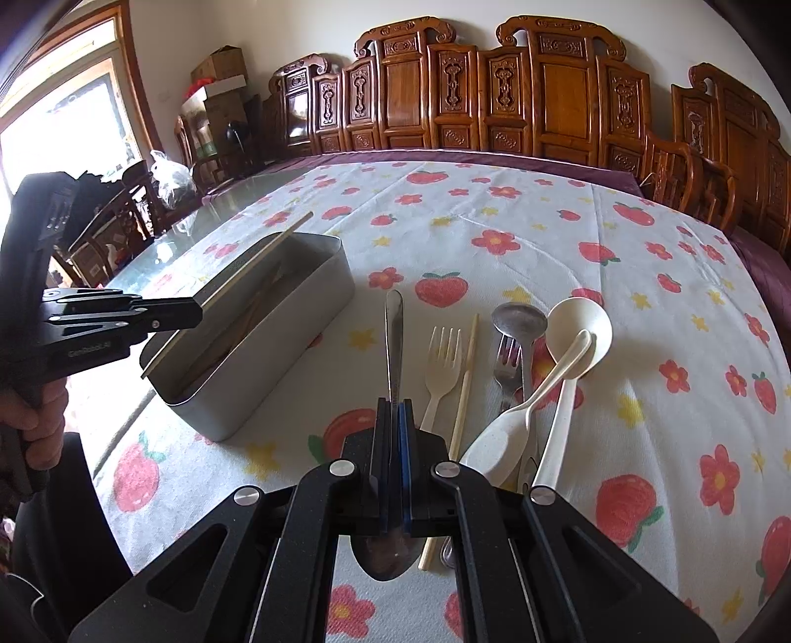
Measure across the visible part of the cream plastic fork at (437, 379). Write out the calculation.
True span: about 2.4 cm
Edge pixels: (424, 377), (457, 382)
Span in pixels = sqrt((457 - 424)^2 + (382 - 377)^2) = 33 px
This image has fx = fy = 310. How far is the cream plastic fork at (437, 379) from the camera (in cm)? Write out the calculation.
Depth = focal length * true span / span in pixels = 310 * 2.4 / 33 = 22.5 cm
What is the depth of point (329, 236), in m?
0.281
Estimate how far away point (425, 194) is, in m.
0.460
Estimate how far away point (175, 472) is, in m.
0.184
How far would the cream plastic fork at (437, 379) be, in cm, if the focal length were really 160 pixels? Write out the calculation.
Depth = focal length * true span / span in pixels = 160 * 2.4 / 33 = 11.6 cm
